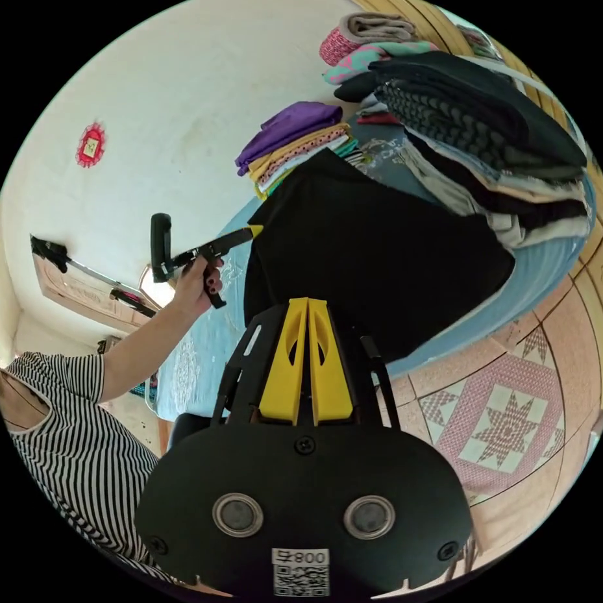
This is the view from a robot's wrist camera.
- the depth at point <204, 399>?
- 67.4 cm
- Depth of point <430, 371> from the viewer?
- 80.2 cm
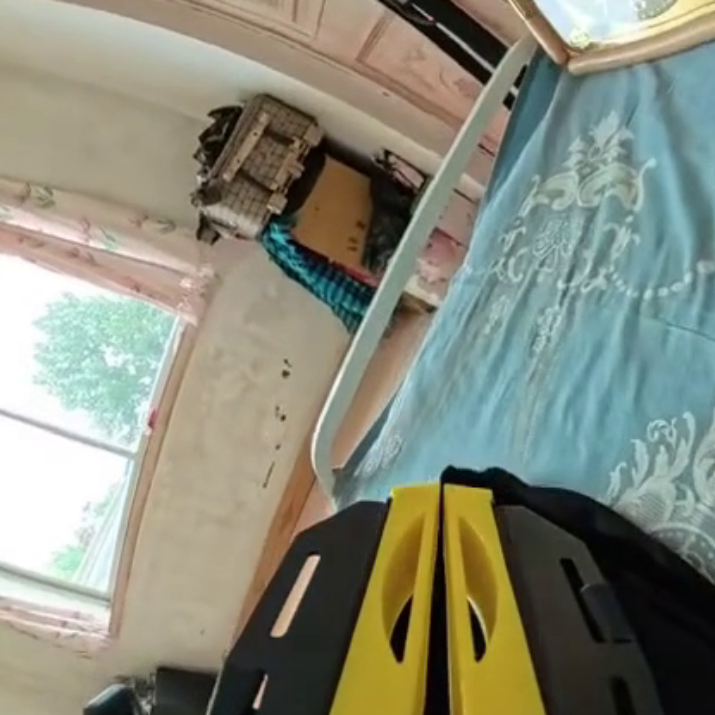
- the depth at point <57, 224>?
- 305.5 cm
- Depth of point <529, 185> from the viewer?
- 83.5 cm
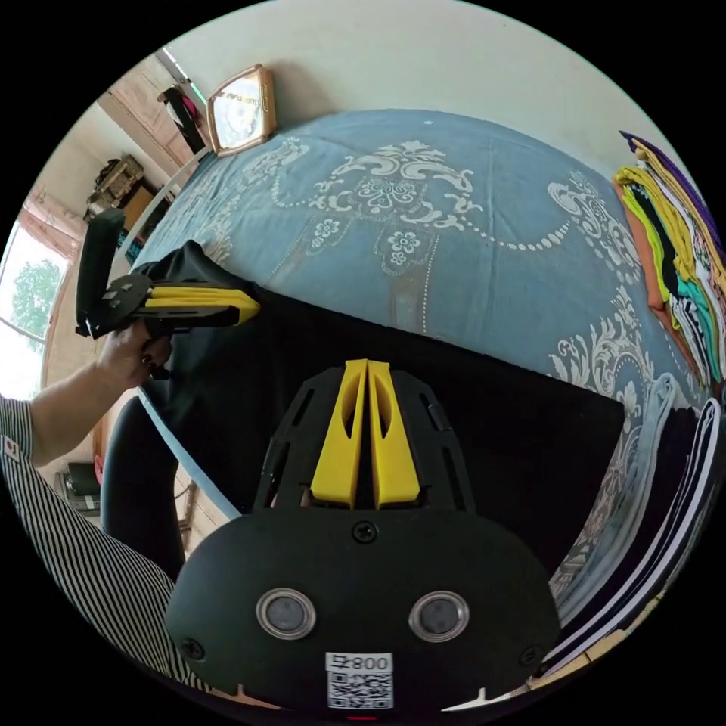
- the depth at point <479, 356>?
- 21.7 cm
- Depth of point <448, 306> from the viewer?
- 24.6 cm
